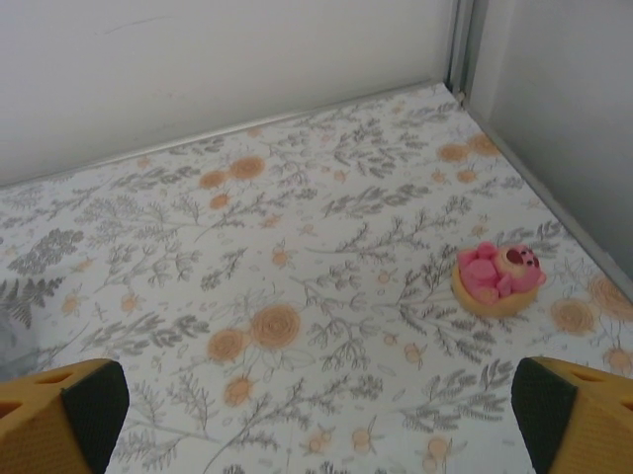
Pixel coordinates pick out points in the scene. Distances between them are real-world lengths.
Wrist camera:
straight-line distance the spot at column 344, row 38 to the spot at column 606, row 369: 0.444 m
d_depth(the spot at column 344, row 38, the spot at column 606, row 369): 0.234 m
the spot at column 374, row 424 depth (from camera): 0.257 m
